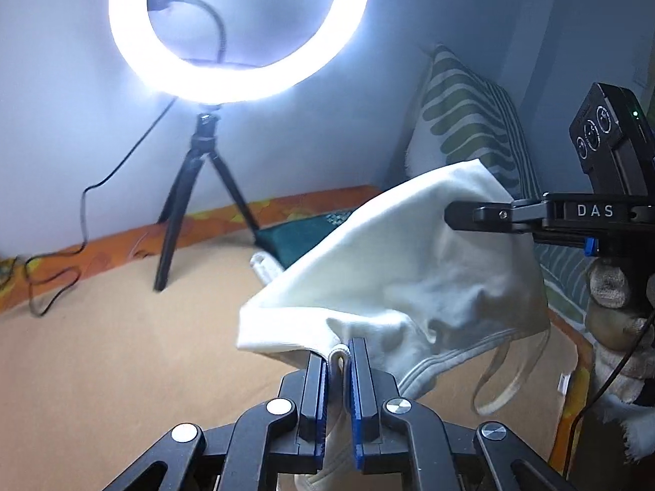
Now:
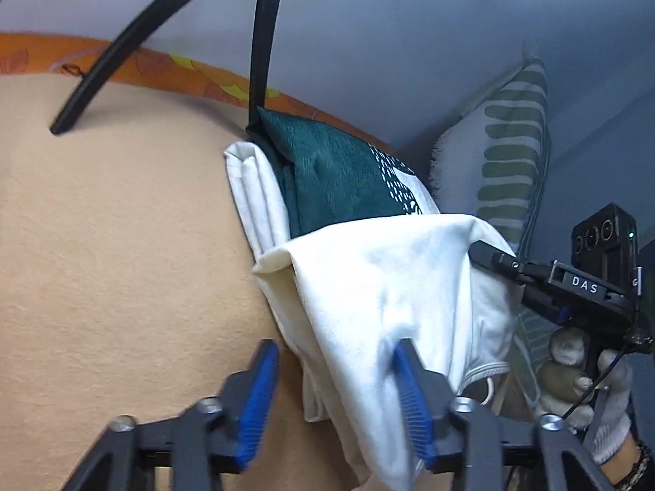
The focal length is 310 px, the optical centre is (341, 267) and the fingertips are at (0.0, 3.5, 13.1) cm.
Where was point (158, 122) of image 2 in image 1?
[209, 262]
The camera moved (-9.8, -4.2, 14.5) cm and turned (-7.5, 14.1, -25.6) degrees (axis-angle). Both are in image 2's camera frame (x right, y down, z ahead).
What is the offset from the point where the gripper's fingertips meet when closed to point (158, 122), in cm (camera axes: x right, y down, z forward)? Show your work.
Match in image 1: (209, 262)
Lens distortion: too large to triangulate
Depth by eye ≈ 16.8 cm
Right of the camera ≈ -12.5 cm
Down from the camera ≈ -9.9 cm
From the fingertips = (right, down, depth) − fingertips = (-12.5, -9.9, 16.8) − (0.0, 3.5, 13.1) = (-12.5, -13.4, 3.7) cm
Would the fingertips close on that exact spot? no
